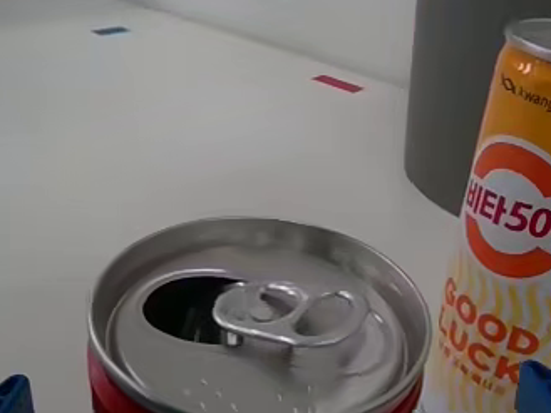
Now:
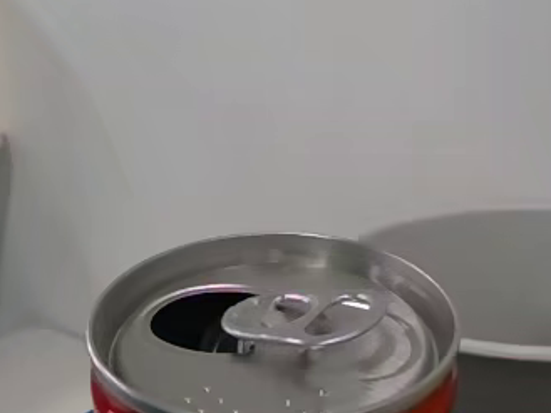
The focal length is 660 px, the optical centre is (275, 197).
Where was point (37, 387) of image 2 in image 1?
[54, 7]
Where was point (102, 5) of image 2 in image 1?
out of view
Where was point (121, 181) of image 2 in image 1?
out of view
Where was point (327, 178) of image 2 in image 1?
out of view
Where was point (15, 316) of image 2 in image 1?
out of view
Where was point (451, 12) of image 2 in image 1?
out of view
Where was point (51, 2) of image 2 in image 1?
out of view
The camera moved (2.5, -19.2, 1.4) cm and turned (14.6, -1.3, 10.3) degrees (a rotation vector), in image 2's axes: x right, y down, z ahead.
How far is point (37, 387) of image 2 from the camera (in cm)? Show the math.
Same point in image 1: (54, 7)
Lens distortion: small
Corrected for the turn = (54, 7) rotated by (-14.6, 1.3, -10.3) degrees = (63, 219)
Disparity in y = 219 - 387 = -168 px
Pixels from centre = 219 - 197 = 22 px
Depth = (focal length * move down - pixels from centre * move ahead) / disparity = (660 * (-19.2) - 22 * 1.4) / (-168) = (-12672 - 30.8) / (-168) = -12702.8 / (-168) = 75.6 cm
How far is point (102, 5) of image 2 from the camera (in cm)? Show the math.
Same point in image 1: out of view, so can't triangulate
Depth ~ 66.3 cm
